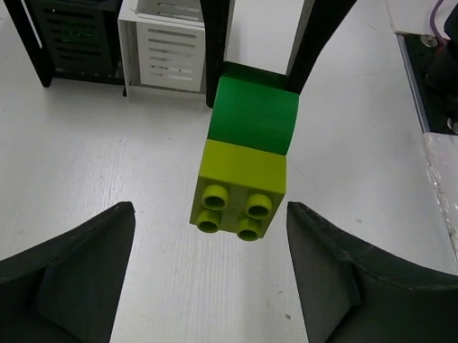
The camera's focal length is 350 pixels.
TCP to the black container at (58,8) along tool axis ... 26.2 cm.
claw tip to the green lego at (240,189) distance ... 3.0 cm.
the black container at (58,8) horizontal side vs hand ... Left.
